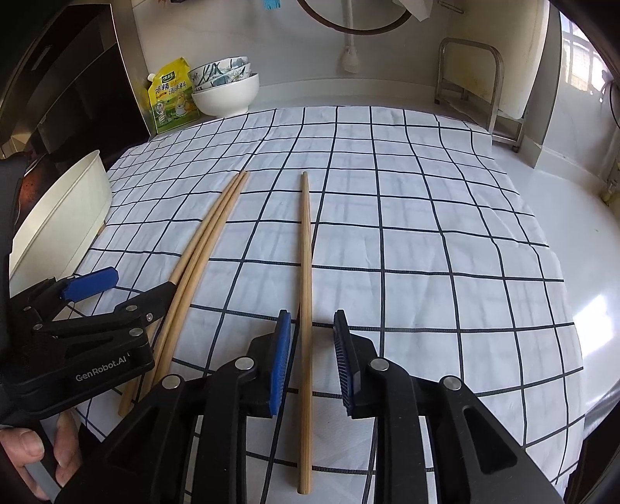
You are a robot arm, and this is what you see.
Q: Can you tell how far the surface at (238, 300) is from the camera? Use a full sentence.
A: The camera is separated from the surface at (238, 300) by 14.2 cm.
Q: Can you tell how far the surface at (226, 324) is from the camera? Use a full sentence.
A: The camera is separated from the surface at (226, 324) by 13.3 cm.
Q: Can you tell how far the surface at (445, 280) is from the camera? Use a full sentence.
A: The camera is separated from the surface at (445, 280) by 13.5 cm.
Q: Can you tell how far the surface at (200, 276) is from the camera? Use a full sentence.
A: The camera is separated from the surface at (200, 276) by 15.5 cm.
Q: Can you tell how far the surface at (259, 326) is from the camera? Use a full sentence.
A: The camera is separated from the surface at (259, 326) by 13.0 cm.
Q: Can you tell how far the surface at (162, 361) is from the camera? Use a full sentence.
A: The camera is separated from the surface at (162, 361) by 11.5 cm.
